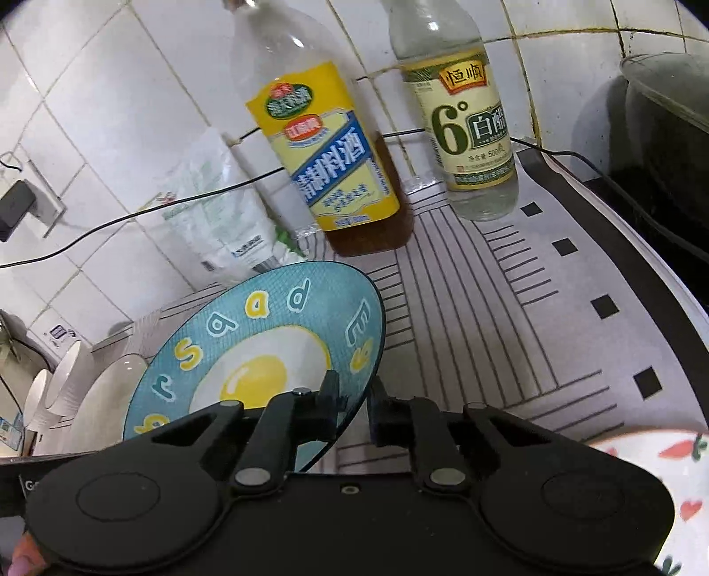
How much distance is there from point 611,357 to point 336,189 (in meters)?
0.215

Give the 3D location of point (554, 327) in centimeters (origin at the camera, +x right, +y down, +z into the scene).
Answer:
(11.8, 1.1, 16.4)

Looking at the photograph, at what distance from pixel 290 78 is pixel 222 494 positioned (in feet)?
0.720

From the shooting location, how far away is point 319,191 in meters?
0.240

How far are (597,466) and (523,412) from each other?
0.101 m

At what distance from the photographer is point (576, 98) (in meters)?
0.231

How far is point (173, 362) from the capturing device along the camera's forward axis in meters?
0.219

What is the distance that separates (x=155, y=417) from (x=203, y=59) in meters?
0.293

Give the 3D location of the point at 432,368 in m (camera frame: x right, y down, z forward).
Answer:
(0.048, 0.035, 0.185)

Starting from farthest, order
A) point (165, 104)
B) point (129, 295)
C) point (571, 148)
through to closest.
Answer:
point (129, 295) > point (571, 148) > point (165, 104)

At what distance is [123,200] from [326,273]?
0.276 m

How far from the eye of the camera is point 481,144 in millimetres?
197

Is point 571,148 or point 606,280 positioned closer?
point 606,280

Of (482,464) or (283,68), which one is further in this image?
(283,68)

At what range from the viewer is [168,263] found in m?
0.366

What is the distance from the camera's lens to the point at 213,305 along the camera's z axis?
24.4 cm

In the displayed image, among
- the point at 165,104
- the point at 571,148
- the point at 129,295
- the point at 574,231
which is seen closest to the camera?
the point at 574,231

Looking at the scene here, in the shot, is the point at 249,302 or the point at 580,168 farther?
the point at 580,168

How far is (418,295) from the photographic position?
0.227 m

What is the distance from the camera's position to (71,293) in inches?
15.11

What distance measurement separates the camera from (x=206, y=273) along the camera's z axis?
379 millimetres

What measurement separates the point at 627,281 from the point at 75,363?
1.843ft

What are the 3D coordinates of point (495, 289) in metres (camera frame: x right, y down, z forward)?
(0.095, -0.012, 0.201)
